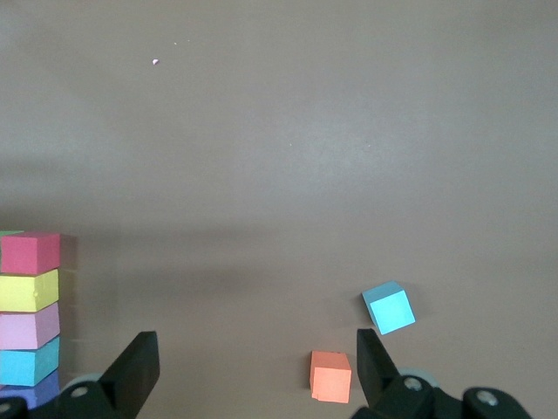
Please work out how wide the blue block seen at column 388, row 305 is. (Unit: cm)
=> 6.6
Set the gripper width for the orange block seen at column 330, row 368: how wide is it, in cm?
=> 6.6
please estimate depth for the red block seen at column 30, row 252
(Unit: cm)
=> 54.1
